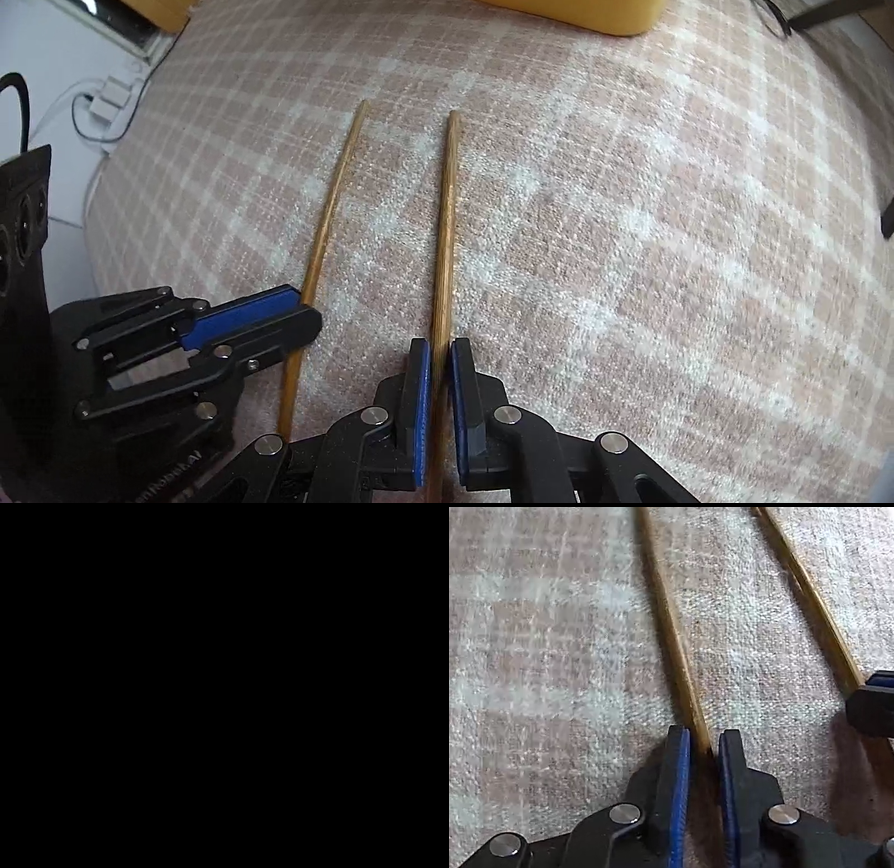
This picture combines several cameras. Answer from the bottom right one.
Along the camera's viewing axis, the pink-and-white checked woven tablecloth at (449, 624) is 12.1 cm out.
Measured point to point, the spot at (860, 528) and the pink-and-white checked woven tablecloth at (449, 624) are 18.6 cm apart.
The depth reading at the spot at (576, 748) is 12.2 cm.
